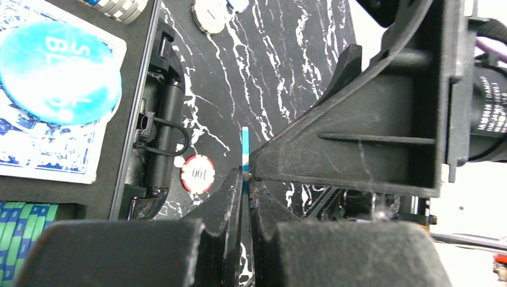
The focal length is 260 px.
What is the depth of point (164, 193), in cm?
21.7
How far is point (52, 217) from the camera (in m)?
0.129
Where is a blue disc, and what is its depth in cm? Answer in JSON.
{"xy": [60, 78], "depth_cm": 12.1}
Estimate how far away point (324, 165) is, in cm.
11.5
